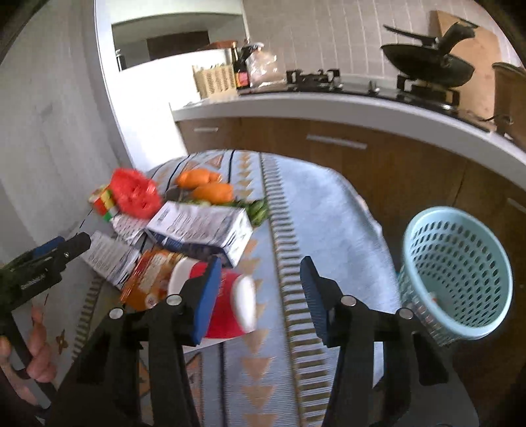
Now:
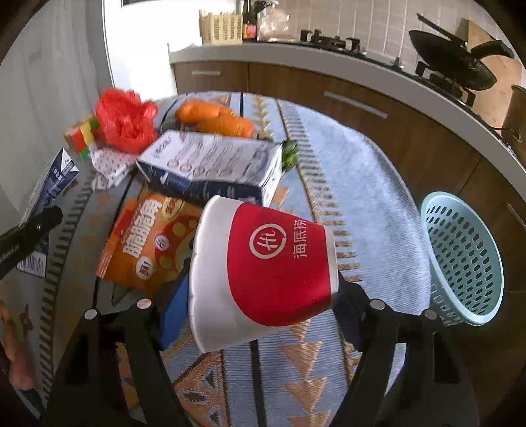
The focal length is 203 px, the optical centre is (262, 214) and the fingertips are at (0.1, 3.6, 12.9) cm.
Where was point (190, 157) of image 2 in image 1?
[182, 224]
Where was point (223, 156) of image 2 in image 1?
[204, 222]
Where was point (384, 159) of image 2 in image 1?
[353, 196]
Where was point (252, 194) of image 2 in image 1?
[220, 251]
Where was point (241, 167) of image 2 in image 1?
[214, 231]
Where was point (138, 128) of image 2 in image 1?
[144, 201]
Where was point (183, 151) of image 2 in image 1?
[178, 219]
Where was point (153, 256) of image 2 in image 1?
[157, 293]
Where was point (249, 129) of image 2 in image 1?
[229, 193]
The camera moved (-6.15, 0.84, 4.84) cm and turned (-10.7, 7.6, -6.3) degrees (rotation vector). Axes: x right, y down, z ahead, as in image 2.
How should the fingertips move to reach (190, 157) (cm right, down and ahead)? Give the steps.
Same point in image 1: (182, 224)
Lens distortion: small
Corrected for the turn = (182, 224) rotated by (10.7, -7.6, 6.3) degrees = (149, 174)
Disparity in x = 149 − 190 = -41 px
Pixels from centre = 149 − 262 = -113 px
Depth = (focal length × move right − pixels from centre × move ahead) / disparity = (203 × (-6.15) − (-113) × 4.84) / (-41) = (-1248.45 − (-546.92)) / (-41) = -701.53 / (-41) = 17.1 cm
Right of the camera ≈ -6.5 cm
Down from the camera ≈ -5.1 cm
Offset = (right, down, depth) − fingertips = (-6.5, -5.1, 17.1) − (0.1, 3.6, 12.9) = (-6.6, -8.7, 4.2) cm
Is that point where the fingertips would close? no
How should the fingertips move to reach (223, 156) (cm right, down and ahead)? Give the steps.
Same point in image 1: (204, 222)
Lens distortion: small
Corrected for the turn = (204, 222) rotated by (10.7, -7.6, 6.3) degrees = (174, 175)
Disparity in x = 174 − 223 = -49 px
Pixels from centre = 174 − 262 = -88 px
Depth = (focal length × move right − pixels from centre × move ahead) / disparity = (203 × (-6.15) − (-88) × 4.84) / (-49) = (-1248.45 − (-425.92)) / (-49) = -822.53 / (-49) = 16.8 cm
Right of the camera ≈ -3.3 cm
Down from the camera ≈ -5.0 cm
Offset = (right, down, depth) − fingertips = (-3.3, -5.0, 16.8) − (0.1, 3.6, 12.9) = (-3.4, -8.6, 3.9) cm
Is that point where the fingertips would close? no
